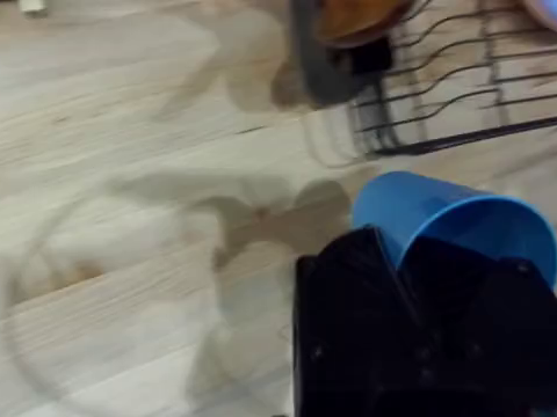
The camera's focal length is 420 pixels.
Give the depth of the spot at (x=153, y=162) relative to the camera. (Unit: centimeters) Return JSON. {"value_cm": 41.0}
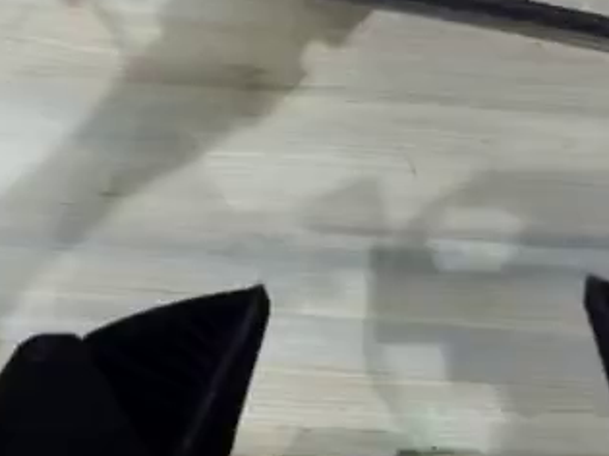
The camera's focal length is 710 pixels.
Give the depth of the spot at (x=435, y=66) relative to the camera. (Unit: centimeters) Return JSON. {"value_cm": 45.9}
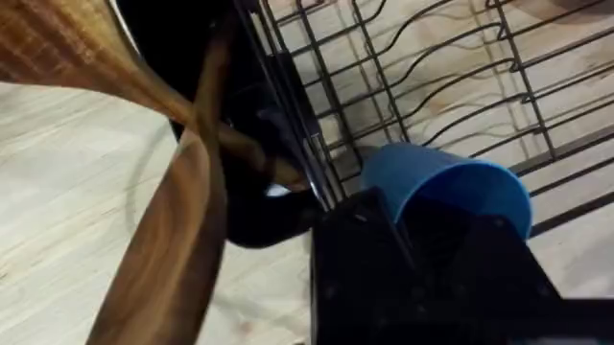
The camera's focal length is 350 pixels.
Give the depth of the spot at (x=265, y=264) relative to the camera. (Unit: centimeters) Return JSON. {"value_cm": 30.1}
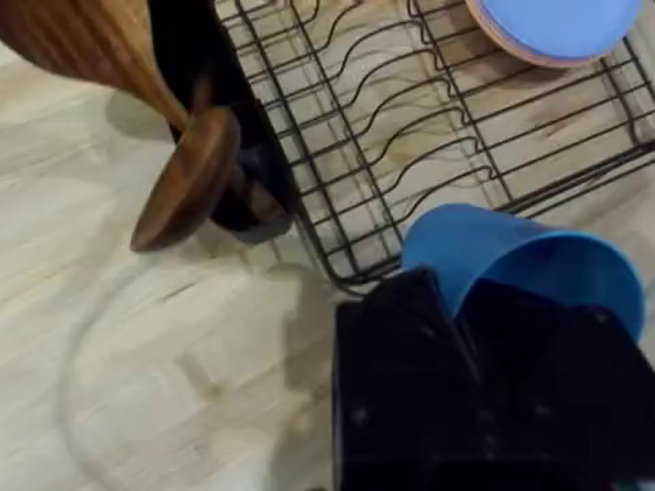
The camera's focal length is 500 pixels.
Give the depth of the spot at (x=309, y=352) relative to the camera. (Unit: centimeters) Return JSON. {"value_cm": 40.9}
